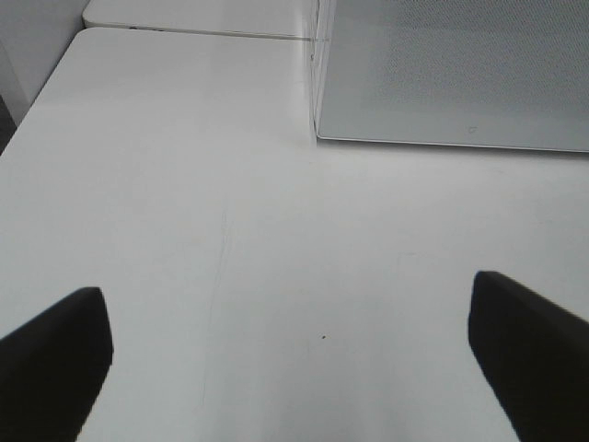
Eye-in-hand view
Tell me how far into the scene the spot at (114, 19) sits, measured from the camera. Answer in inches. 31.6 in
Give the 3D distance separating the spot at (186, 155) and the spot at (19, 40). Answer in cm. 31.2 cm
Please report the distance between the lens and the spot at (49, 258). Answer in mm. 437 mm
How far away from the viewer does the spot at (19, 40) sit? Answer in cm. 63.2 cm
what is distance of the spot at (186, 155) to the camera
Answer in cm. 54.5 cm
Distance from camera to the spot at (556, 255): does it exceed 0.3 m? yes
